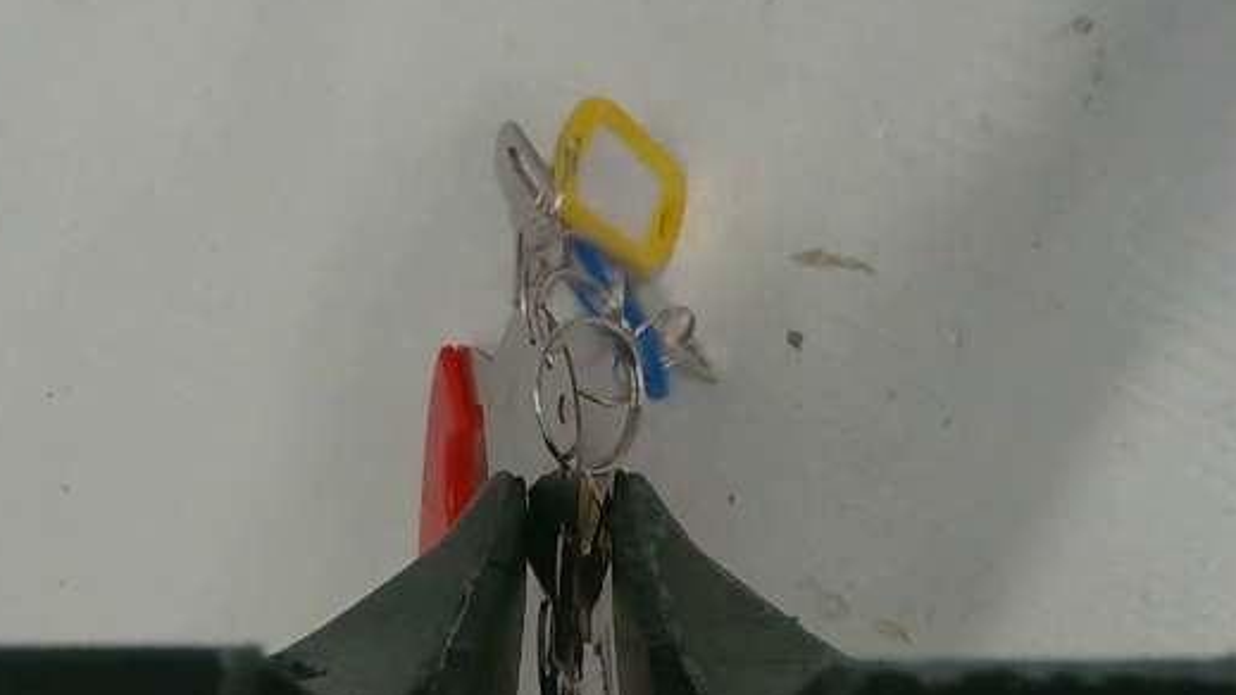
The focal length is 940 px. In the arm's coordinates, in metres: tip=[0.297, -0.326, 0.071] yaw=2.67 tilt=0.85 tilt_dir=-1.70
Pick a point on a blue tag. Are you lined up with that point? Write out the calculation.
Blue tag: at (651, 370)
Going straight down, the gripper lands at: (666, 442)
Offset right in the picture ≈ -0.002 m
Offset up in the picture ≈ 0.015 m
Picture right, in the arm's axes = (cos(yaw), sin(yaw)) = (cos(2.67), sin(2.67)) = (-0.891, 0.454)
Picture up, in the arm's axes = (-sin(yaw), cos(yaw)) = (-0.454, -0.891)
Move = offset right × picture right + offset up × picture up = -0.002 × (-0.891, 0.454) + 0.015 × (-0.454, -0.891) = (-0.005, -0.014) m
Goal = tip + move = (0.297, -0.326) + (-0.005, -0.014) = (0.292, -0.340) m
Distance to move = √((-0.005)² + (-0.014)²) = 0.015 m
Lined up (within 0.02 m)? 0.015 < 0.02, so yes
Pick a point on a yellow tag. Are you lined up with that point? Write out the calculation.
Yellow tag: at (622, 191)
Going straight down, the gripper lands at: (666, 442)
Offset right in the picture ≈ -0.008 m
Offset up in the picture ≈ 0.052 m
Picture right, in the arm's axes = (cos(yaw), sin(yaw)) = (cos(2.67), sin(2.67)) = (-0.891, 0.454)
Picture up, in the arm's axes = (-sin(yaw), cos(yaw)) = (-0.454, -0.891)
Move = offset right × picture right + offset up × picture up = -0.008 × (-0.891, 0.454) + 0.052 × (-0.454, -0.891) = (-0.016, -0.050) m
Goal = tip + move = (0.297, -0.326) + (-0.016, -0.050) = (0.281, -0.376) m
Distance to move = √((-0.016)² + (-0.050)²) = 0.052 m
Lined up (within 0.02 m)? 0.052 ≥ 0.02, so no
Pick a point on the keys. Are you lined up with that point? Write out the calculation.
Keys: at (529, 189)
Going straight down, the gripper lands at: (666, 442)
Offset right in the picture ≈ -0.029 m
Offset up in the picture ≈ 0.053 m
Picture right, in the arm's axes = (cos(yaw), sin(yaw)) = (cos(2.67), sin(2.67)) = (-0.891, 0.454)
Picture up, in the arm's axes = (-sin(yaw), cos(yaw)) = (-0.454, -0.891)
Move = offset right × picture right + offset up × picture up = -0.029 × (-0.891, 0.454) + 0.053 × (-0.454, -0.891) = (0.002, -0.060) m
Goal = tip + move = (0.297, -0.326) + (0.002, -0.060) = (0.299, -0.386) m
Distance to move = √(0.002² + (-0.060)²) = 0.060 m
Lined up (within 0.02 m)? 0.060 ≥ 0.02, so no
